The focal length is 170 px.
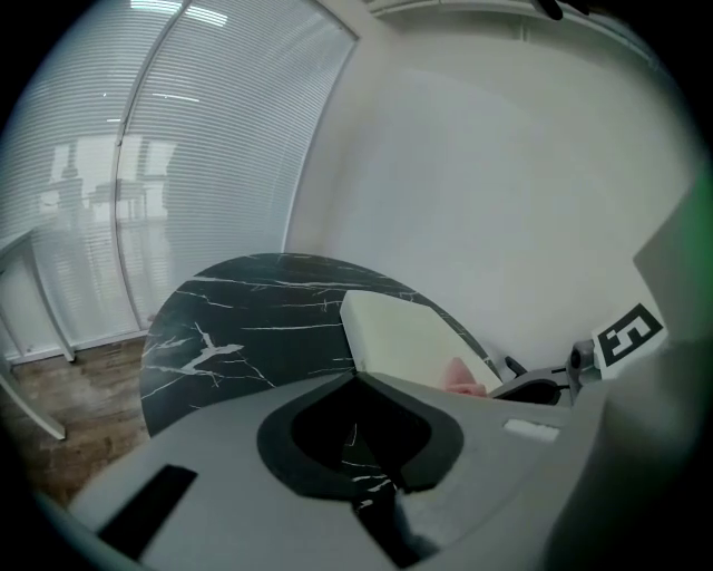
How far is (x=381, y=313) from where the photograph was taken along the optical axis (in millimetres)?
313

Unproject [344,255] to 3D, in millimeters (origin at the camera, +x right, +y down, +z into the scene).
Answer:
(-87, -228, 1258)

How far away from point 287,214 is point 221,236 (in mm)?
478

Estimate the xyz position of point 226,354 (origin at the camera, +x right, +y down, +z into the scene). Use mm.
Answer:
(-179, 94, 189)

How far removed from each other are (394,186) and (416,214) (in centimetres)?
23.4

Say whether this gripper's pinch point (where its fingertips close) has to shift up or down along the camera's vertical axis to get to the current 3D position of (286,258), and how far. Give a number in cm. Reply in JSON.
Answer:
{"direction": "up", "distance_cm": 15.1}

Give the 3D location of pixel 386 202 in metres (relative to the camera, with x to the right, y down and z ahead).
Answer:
(0.188, -0.531, 0.994)

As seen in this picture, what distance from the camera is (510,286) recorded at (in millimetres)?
652

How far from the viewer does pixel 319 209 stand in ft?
4.047

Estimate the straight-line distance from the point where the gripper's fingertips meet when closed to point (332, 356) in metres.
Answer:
0.168

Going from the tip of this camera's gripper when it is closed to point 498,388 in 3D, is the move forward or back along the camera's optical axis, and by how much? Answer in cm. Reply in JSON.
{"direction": "forward", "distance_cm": 3.0}

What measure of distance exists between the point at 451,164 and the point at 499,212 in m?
0.362

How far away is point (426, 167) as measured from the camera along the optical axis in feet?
2.655

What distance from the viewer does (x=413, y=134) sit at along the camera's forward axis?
31.45 inches

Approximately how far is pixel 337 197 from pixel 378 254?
574 mm

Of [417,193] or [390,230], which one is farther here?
[390,230]

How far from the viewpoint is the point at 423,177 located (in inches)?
32.69

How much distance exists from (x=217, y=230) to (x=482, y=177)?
1.494 meters

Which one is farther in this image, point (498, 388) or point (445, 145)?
point (445, 145)

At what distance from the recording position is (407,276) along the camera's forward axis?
98.9 centimetres

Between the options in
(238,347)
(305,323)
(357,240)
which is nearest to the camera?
(238,347)

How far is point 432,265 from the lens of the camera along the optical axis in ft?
2.907

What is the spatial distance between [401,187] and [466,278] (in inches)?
25.35

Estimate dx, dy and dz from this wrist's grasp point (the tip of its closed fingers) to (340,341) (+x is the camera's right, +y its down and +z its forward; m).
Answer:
(-0.037, 0.048, 0.185)

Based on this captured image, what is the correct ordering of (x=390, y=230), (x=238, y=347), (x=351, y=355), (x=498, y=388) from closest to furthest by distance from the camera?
1. (x=498, y=388)
2. (x=238, y=347)
3. (x=351, y=355)
4. (x=390, y=230)

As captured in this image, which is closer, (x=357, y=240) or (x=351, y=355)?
(x=351, y=355)

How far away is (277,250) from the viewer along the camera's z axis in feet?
3.907
